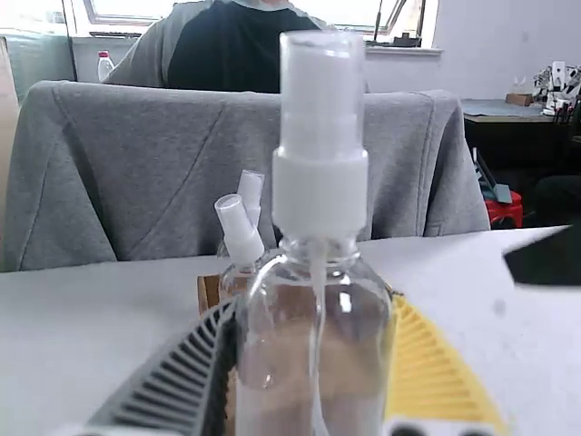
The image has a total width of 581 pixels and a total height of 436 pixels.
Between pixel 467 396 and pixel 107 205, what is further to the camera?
pixel 107 205

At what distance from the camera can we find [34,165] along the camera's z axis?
38.8cm

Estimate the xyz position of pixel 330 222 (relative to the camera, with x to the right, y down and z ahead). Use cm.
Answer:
(1.0, 0.1, 8.8)

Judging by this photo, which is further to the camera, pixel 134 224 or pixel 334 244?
pixel 134 224

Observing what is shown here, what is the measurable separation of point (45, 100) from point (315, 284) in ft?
1.207

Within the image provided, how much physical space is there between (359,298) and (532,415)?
10.13 inches

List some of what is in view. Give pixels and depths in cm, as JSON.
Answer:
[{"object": "grey cloth", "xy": [137, 173], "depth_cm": 41.3}]

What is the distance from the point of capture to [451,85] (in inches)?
99.94

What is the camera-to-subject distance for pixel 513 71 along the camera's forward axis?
254.0cm

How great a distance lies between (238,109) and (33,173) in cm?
20.4

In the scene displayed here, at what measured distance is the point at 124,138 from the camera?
39.5cm

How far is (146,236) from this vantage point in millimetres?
433

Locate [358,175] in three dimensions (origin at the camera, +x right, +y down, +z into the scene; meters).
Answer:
(0.016, -0.009, 0.089)

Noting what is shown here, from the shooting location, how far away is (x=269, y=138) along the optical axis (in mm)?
423

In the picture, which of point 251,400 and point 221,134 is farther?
point 221,134

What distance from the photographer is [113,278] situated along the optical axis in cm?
38.9

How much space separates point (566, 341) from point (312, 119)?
357mm

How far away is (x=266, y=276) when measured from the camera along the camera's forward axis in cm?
10.0
